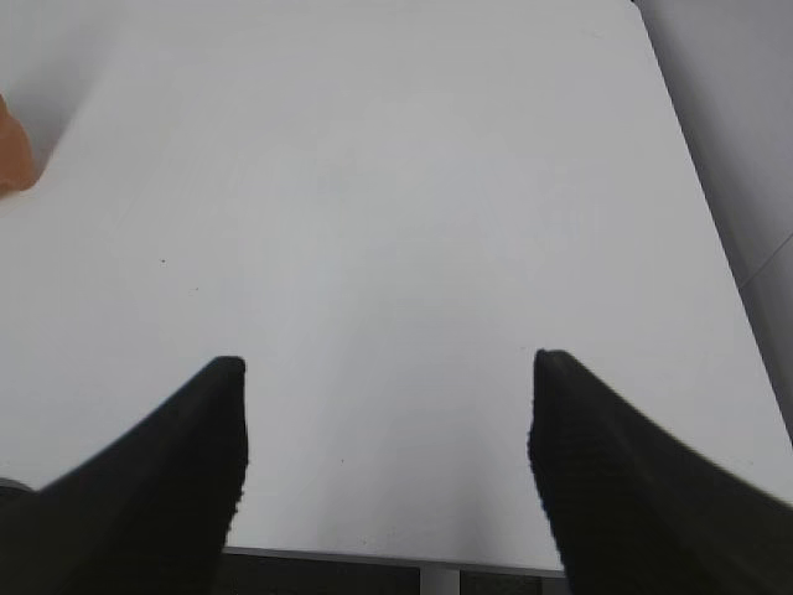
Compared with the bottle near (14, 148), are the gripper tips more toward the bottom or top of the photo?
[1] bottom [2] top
1
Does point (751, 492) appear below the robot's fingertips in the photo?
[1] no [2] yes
2
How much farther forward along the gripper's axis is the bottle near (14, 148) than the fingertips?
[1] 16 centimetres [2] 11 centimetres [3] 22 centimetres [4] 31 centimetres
4
